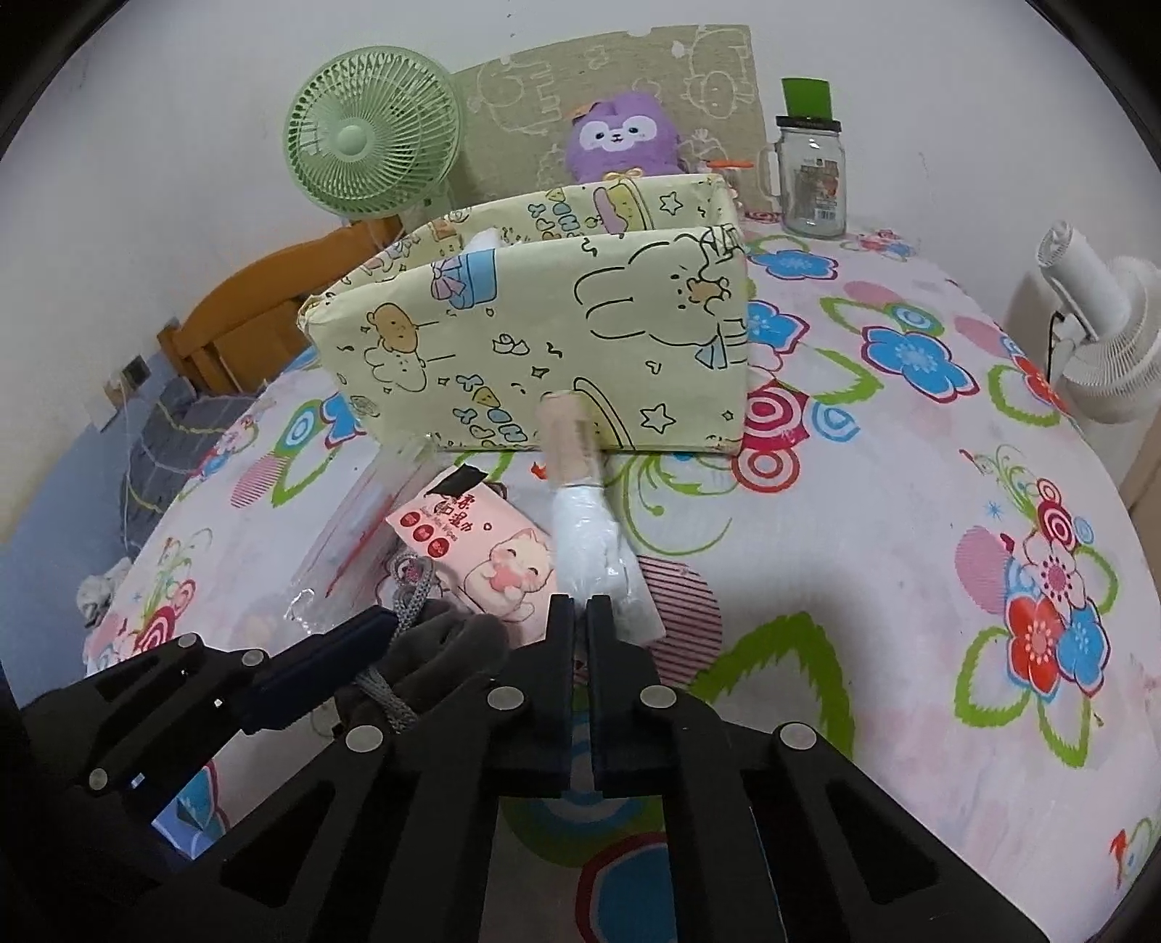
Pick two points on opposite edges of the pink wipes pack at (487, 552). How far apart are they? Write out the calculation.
Real size ≈ 3.9 cm
Edge pixels: (450, 591), (523, 517)
Apparent size = √((523 - 450)² + (591 - 517)²) = 104 px
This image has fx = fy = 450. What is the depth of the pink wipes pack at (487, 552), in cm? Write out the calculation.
Depth = focal length · real size / apparent size = 450 · 3.9 / 104 = 16.9 cm
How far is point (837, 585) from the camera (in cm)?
13.3
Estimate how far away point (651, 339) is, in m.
0.15
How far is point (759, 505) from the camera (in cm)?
16.3
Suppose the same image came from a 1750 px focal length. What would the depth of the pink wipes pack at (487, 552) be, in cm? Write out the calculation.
Depth = focal length · real size / apparent size = 1750 · 3.9 / 104 = 65.6 cm
